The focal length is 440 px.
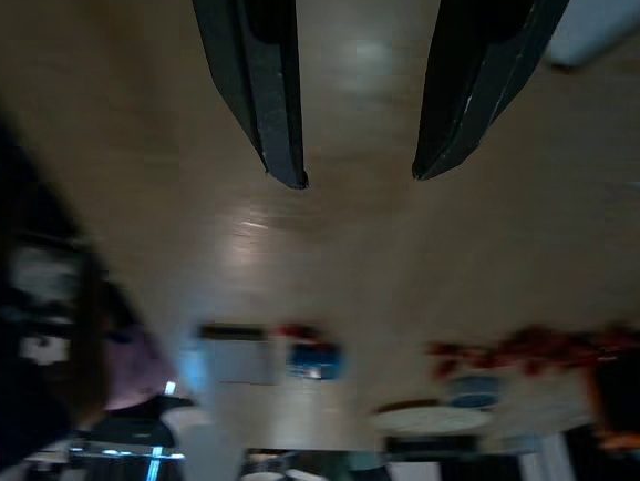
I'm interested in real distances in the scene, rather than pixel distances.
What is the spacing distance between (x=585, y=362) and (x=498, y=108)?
49.6 cm

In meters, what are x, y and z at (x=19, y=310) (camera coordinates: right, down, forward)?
(-0.633, 0.148, 0.939)

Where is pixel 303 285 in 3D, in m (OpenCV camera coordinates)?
(-0.013, 0.036, 0.362)

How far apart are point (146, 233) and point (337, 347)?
250 mm

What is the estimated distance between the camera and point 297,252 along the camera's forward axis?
0.32 metres

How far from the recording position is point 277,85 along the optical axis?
0.07 metres

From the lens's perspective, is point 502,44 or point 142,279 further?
point 142,279

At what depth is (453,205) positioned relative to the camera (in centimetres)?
27.1

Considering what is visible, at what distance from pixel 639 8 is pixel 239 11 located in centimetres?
17.6

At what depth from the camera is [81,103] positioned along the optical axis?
21.0 cm

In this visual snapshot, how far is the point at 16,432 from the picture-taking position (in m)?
0.88

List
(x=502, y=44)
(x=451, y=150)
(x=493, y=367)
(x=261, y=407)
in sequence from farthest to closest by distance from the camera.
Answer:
(x=261, y=407)
(x=493, y=367)
(x=451, y=150)
(x=502, y=44)

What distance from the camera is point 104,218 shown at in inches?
11.39

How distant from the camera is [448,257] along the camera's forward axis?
1.060 ft

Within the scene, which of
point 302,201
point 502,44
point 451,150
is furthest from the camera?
point 302,201

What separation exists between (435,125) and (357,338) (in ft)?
1.26

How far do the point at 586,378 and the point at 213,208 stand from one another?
18.27 inches

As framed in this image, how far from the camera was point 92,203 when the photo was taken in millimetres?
276

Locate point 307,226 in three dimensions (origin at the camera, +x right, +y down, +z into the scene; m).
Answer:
(-0.008, -0.009, 0.292)

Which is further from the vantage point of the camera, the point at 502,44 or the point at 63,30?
the point at 63,30

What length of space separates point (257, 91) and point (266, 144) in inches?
0.55

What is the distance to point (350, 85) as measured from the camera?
199mm

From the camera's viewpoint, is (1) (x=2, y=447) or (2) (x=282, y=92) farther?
(1) (x=2, y=447)
